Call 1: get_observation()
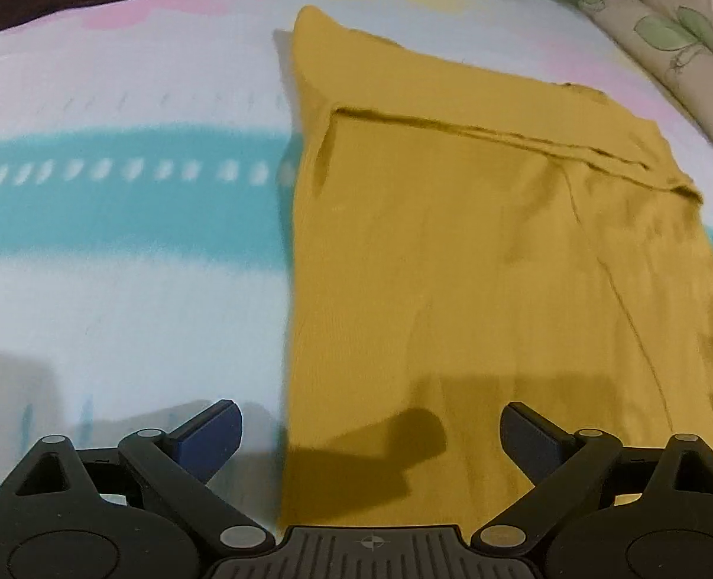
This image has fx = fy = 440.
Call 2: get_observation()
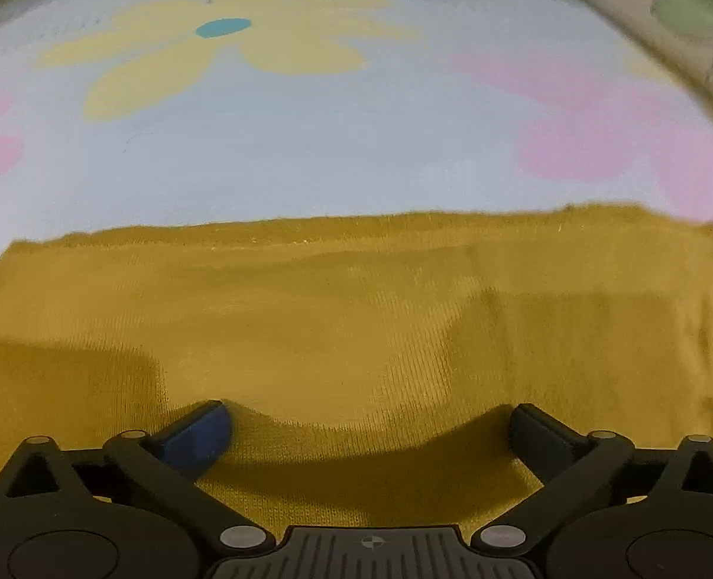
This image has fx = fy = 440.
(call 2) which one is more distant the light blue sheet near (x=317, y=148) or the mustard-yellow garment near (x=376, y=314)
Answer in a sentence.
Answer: I'd go with the light blue sheet.
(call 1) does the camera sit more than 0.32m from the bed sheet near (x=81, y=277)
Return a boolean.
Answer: False
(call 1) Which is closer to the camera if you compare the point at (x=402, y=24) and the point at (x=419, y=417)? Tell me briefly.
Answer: The point at (x=419, y=417).
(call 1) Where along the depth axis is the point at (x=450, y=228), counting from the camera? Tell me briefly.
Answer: Approximately 0.228m.
